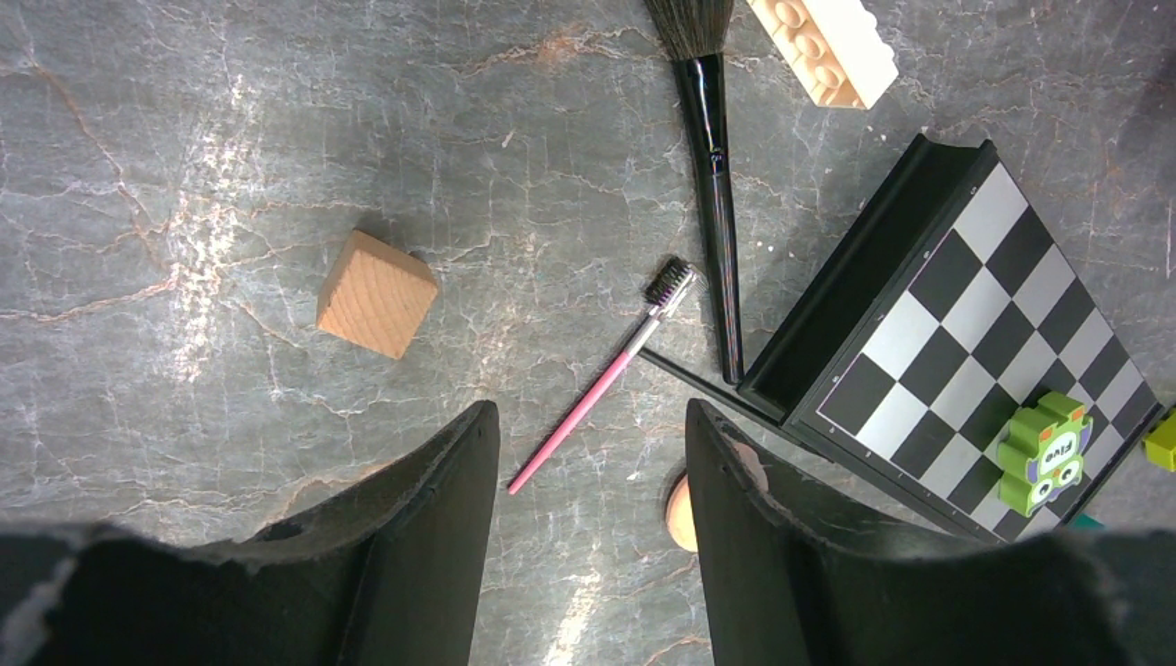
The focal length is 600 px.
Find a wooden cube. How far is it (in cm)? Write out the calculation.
Pixel: (375, 292)
Endpoints: (328, 274), (422, 321)
Apparent size = sqrt((422 - 328)^2 + (321 - 274)^2) = 105 px
Physical size: about 3.4 cm
Distance from the camera = focal length * physical size / apparent size = 600 * 3.4 / 105 = 19.4 cm
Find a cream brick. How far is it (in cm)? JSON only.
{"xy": [824, 47], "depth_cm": 23.2}
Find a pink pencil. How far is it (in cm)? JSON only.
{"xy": [597, 385], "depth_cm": 27.4}
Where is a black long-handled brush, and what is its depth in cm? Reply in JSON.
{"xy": [710, 194], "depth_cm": 25.1}
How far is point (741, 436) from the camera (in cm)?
11.2
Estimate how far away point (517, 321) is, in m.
0.251
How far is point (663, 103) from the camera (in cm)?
24.0
